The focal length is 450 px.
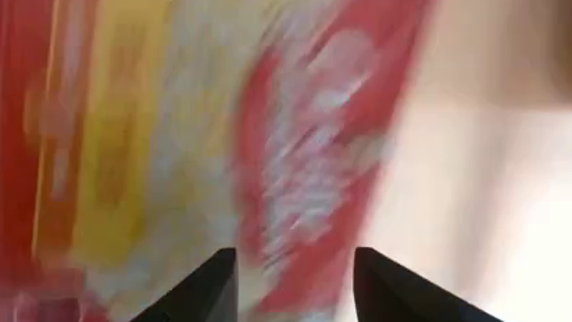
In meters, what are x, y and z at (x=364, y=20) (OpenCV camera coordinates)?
(0.023, -0.041, 0.134)

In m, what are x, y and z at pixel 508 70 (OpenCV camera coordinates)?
(0.086, -0.035, 0.181)

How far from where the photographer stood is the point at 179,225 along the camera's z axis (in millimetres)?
120

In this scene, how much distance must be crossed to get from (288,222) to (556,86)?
14.0cm

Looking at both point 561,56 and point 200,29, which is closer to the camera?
point 200,29

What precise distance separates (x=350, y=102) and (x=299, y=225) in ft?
0.138

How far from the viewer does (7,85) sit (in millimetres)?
90

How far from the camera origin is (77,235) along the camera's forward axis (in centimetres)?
10.6

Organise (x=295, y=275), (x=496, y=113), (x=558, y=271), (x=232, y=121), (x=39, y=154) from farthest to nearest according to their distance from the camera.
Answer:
(x=558, y=271), (x=496, y=113), (x=295, y=275), (x=232, y=121), (x=39, y=154)

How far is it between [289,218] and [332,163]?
0.022 m

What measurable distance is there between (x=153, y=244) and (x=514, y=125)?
15.8 centimetres

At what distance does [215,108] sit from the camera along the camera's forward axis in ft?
0.381

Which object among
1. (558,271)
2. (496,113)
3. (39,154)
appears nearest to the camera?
(39,154)

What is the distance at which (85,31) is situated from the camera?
0.310 ft

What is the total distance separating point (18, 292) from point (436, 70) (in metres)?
0.143

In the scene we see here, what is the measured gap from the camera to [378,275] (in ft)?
0.292

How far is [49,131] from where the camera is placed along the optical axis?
0.315 ft

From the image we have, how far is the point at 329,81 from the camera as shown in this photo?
0.439 feet

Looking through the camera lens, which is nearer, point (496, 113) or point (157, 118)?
point (157, 118)

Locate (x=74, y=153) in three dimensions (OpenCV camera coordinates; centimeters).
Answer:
(-4.8, -0.2, 10.0)

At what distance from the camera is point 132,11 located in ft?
0.323

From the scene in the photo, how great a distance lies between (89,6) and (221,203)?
59 millimetres

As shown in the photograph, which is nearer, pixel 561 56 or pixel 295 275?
pixel 295 275
